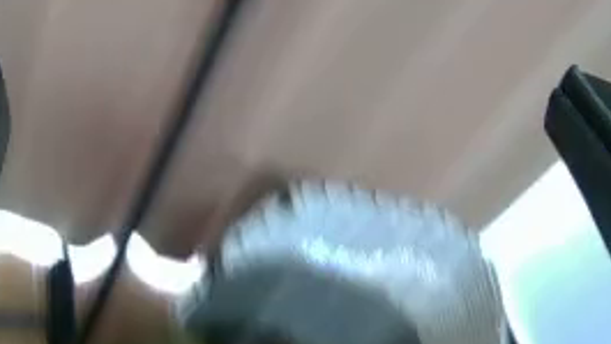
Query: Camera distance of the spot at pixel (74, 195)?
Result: Maybe 109.1 centimeters.
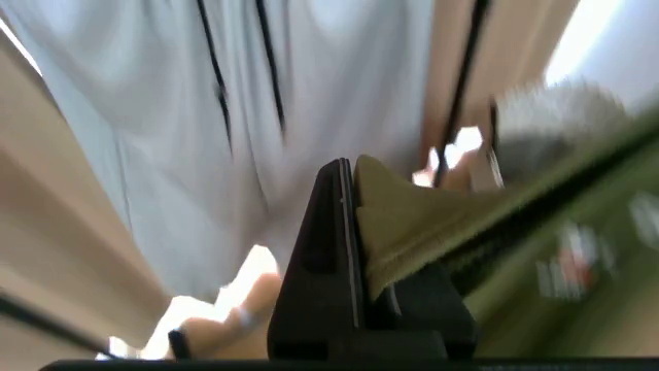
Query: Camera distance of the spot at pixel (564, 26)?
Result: Maybe 92.7 centimeters.
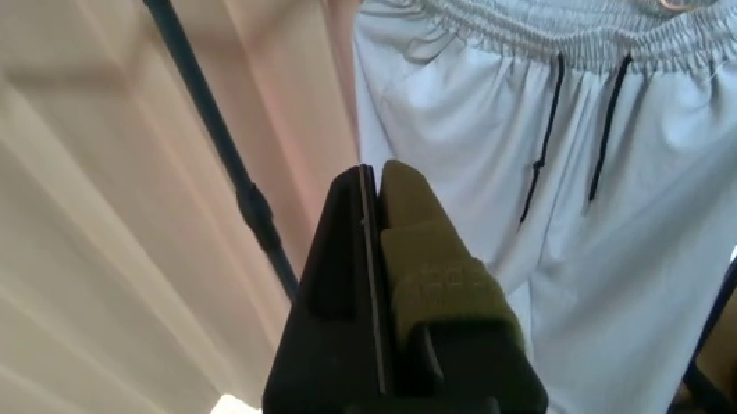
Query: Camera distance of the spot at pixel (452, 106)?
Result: Maybe 50.0 centimeters.
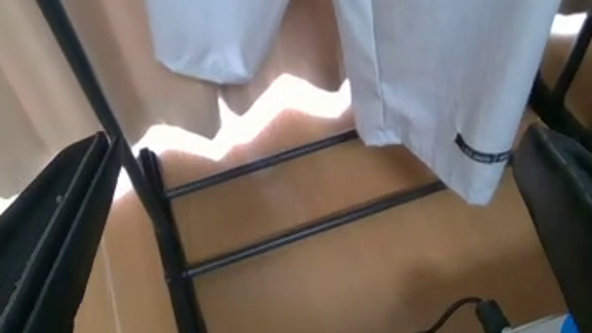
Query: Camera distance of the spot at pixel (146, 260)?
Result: Maybe 92.0 centimeters.
